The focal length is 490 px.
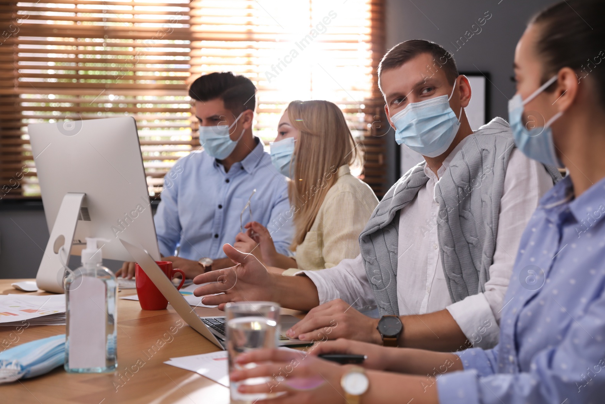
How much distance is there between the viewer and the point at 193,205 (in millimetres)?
2383

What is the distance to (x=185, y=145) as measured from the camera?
3.11 metres

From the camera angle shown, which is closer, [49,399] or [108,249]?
[49,399]

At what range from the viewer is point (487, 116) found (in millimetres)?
3202

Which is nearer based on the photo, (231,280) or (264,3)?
(231,280)

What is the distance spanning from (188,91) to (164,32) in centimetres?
40

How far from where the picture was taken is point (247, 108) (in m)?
2.46

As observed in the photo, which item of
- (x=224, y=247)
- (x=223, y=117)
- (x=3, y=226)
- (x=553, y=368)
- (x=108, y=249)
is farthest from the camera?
(x=3, y=226)

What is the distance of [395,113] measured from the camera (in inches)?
54.1

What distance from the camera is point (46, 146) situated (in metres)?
1.43

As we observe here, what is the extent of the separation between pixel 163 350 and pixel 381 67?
935 millimetres

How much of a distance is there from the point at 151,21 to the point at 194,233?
151 cm

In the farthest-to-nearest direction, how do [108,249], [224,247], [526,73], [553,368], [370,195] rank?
[370,195], [108,249], [224,247], [526,73], [553,368]

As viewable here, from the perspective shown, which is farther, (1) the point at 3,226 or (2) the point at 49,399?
(1) the point at 3,226

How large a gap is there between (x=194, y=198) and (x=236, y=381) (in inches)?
74.2

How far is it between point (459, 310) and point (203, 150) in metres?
1.90

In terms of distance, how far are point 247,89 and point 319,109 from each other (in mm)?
625

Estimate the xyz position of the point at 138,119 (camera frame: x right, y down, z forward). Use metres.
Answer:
(-1.02, -0.52, 3.06)

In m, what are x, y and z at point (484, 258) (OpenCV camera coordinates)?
(0.40, 0.13, 1.10)

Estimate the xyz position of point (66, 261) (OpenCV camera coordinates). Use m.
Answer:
(-0.68, 0.17, 1.41)

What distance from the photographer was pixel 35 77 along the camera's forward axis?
299 cm

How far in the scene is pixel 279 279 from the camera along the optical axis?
4.07ft

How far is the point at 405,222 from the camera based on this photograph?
135 cm
